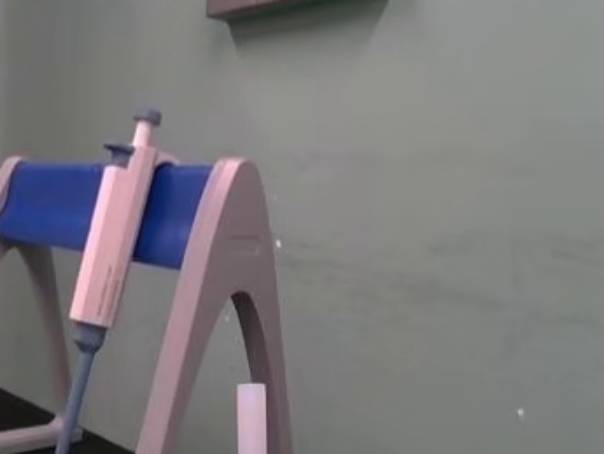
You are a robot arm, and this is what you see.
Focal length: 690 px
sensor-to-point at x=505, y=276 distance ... 698 mm.
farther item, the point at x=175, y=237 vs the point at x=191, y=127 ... The point at x=191, y=127.
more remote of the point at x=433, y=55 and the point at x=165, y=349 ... The point at x=433, y=55.
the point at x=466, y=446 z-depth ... 715 mm.
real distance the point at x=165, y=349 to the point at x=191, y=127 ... 627 mm.
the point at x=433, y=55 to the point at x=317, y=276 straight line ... 278 mm.
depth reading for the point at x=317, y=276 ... 838 mm.
